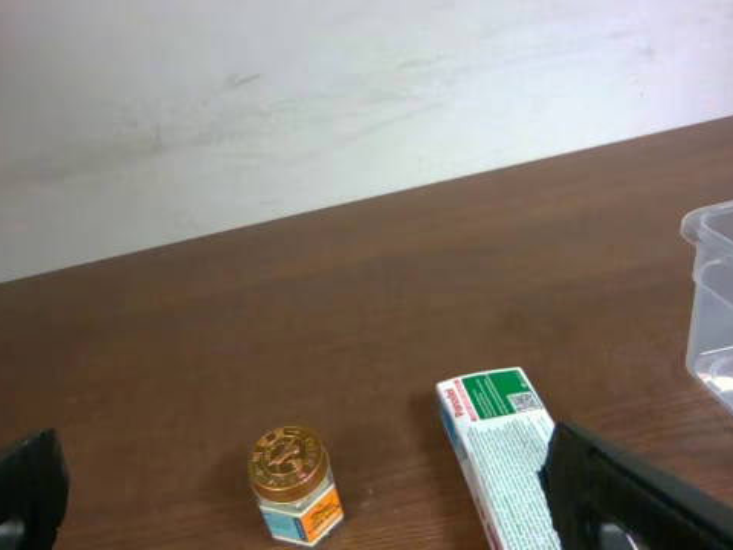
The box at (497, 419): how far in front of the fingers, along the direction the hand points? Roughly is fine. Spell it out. Thirteen centimetres
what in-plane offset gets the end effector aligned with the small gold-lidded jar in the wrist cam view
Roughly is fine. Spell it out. Left: one centimetre, down: eleven centimetres
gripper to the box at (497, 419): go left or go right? Right
